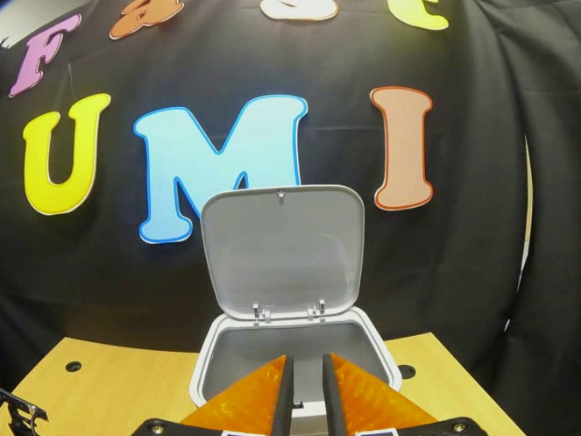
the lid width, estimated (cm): 18.9
